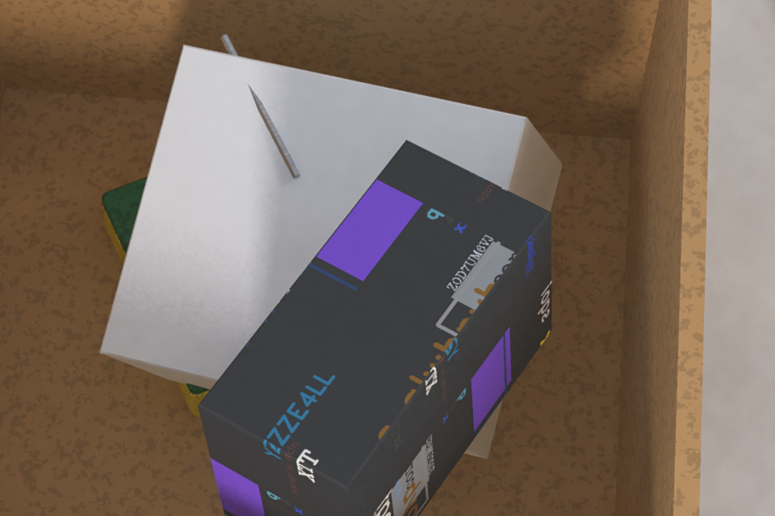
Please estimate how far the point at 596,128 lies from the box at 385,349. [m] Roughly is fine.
The direct distance between the point at 596,128 and the box at 385,349 works out to 0.32 m.
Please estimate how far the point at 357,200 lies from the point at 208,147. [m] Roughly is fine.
The direct distance between the point at 357,200 and the point at 208,147 works out to 0.06 m.
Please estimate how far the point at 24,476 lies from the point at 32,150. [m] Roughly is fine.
The direct distance between the point at 24,476 and the point at 32,150 works out to 0.16 m.
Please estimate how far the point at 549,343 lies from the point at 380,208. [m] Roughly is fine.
The direct distance between the point at 549,343 and the point at 380,208 works out to 0.24 m.
